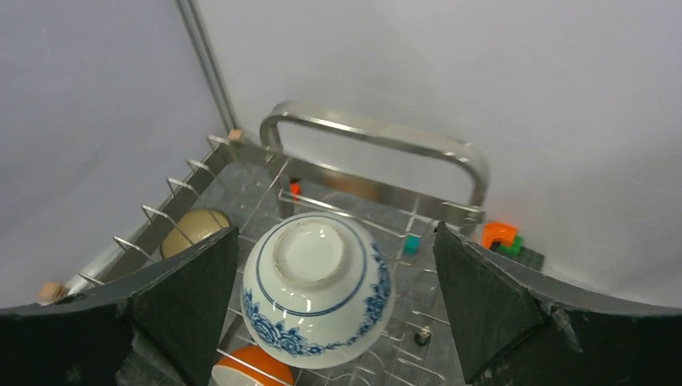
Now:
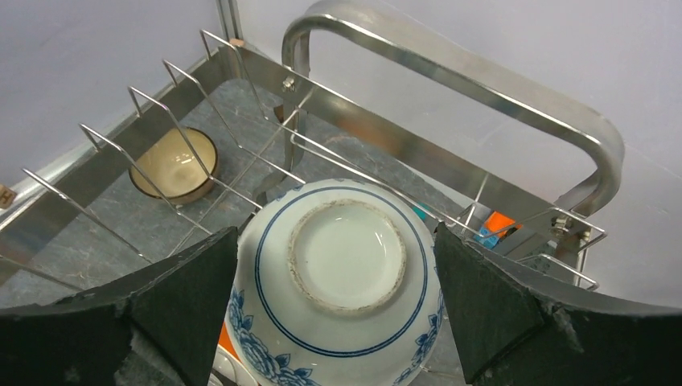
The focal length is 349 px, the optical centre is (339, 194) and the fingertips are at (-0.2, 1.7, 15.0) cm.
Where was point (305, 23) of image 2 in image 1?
[272, 118]
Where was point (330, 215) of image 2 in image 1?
[297, 231]
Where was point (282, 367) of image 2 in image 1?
[281, 331]
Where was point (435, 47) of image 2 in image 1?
[350, 119]
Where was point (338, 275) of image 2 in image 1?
[306, 267]
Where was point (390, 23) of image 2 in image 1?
[321, 110]
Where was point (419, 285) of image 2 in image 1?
[360, 265]
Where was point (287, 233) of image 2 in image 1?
[272, 246]
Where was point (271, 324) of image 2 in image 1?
[270, 304]
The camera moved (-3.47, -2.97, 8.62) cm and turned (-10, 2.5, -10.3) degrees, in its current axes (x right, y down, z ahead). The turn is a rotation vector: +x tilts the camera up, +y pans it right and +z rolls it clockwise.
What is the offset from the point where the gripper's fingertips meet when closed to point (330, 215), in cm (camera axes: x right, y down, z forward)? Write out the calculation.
Same point in image 1: (297, 231)
Lens distortion: small
With the camera's turn undone = (297, 231) rotated by (10, -2.5, 10.3) degrees = (281, 161)
Parallax in y = 161 - 215 = -54 px
Pixels from centre = 161 - 194 = -33 px
Depth = (focal length · move down - pixels from centre · move ahead) / parallax = (349 · (-2.97) - (-33) · 8.62) / (-54) = (-1036.53 - (-284.46)) / (-54) = -752.07 / (-54) = 13.9 cm
Right of the camera = (x - centre x) · depth / focal length = (330 - 339) · 13.9 / 349 = -0.4 cm
Down from the camera = (y - centre y) · depth / focal length = (215 - 194) · 13.9 / 349 = 0.8 cm
From the fingertips = (right, down, depth) - fingertips = (-0.4, 0.8, 13.9) - (-0.2, 1.7, 15.0) = (-0.2, -0.9, -1.1) cm
Would the fingertips close on that exact spot? maybe
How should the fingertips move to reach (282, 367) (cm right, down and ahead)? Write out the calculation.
Same point in image 1: (281, 331)
Lens distortion: small
With the camera's turn undone = (281, 331) rotated by (10, -2.5, 10.3) degrees = (251, 253)
Parallax in y = 253 - 367 = -114 px
Pixels from centre = 253 - 194 = 59 px
Depth = (focal length · move down - pixels from centre · move ahead) / parallax = (349 · (-2.97) - 59 · 8.62) / (-114) = (-1036.53 - 508.58) / (-114) = -1545.11 / (-114) = 13.6 cm
Right of the camera = (x - centre x) · depth / focal length = (282 - 339) · 13.6 / 349 = -2.2 cm
Down from the camera = (y - centre y) · depth / focal length = (367 - 194) · 13.6 / 349 = 6.7 cm
From the fingertips = (right, down, depth) - fingertips = (-2.2, 6.7, 13.6) - (-0.2, 1.7, 15.0) = (-2.0, 5.0, -1.4) cm
Would the fingertips close on that exact spot? no
